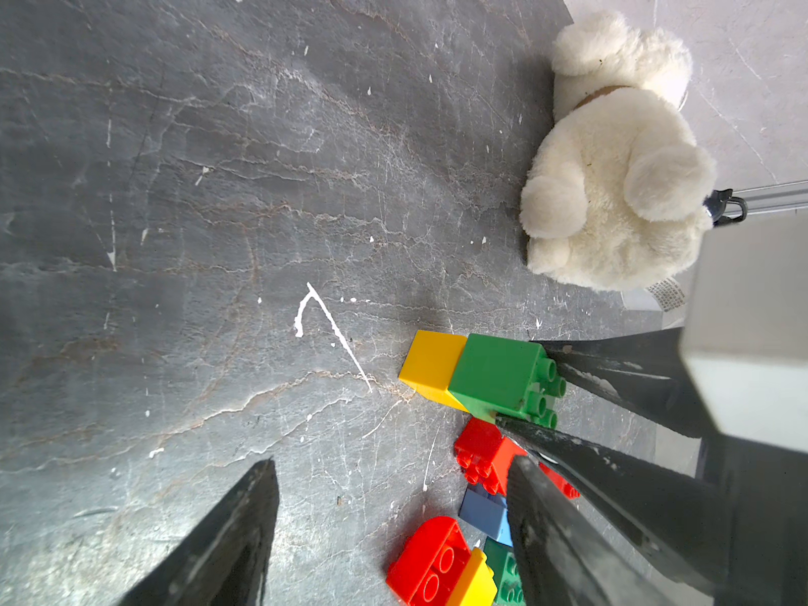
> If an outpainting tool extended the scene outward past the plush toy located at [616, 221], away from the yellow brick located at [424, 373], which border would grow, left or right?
Right
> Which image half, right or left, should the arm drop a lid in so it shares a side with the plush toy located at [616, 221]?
Right
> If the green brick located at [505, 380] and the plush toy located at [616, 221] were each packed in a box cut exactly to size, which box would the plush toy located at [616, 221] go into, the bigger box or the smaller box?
The bigger box
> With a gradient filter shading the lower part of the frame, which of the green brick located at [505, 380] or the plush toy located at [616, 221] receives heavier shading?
The green brick
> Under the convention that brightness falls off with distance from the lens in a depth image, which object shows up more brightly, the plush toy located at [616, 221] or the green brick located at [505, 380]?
The green brick
